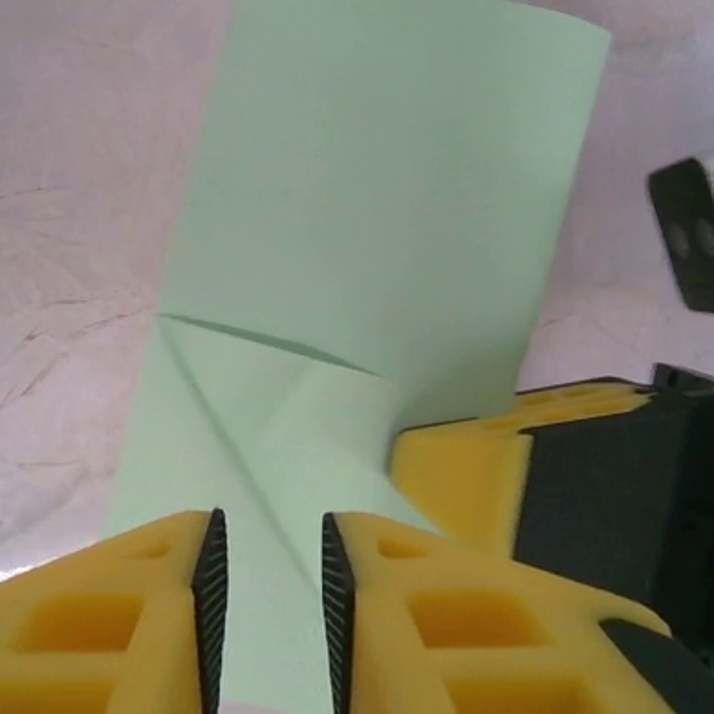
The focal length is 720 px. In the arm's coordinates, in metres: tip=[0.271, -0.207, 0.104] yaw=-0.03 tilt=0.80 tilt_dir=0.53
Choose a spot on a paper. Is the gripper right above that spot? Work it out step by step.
Paper: at (387, 165)
Where the gripper would land: (11, 419)
Error right in the image ~ 0.109 m
Error up in the image ~ 0.060 m
Image right, in the arm's axes = (cos(yaw), sin(yaw)) = (cos(-0.03), sin(-0.03)) = (1.000, -0.030)
Image up, in the arm's axes = (-sin(yaw), cos(yaw)) = (0.030, 1.000)
Move = error right * image right + error up * image up = 0.109 * (1.000, -0.030) + 0.060 * (0.030, 1.000) = (0.111, 0.057) m
Goal = tip + move = (0.271, -0.207) + (0.111, 0.057) = (0.382, -0.150) m
Length of the move = sqrt(0.111**2 + 0.057**2) = 0.125 m
Lined up (within 0.02 m)? 0.125 >= 0.02, so no
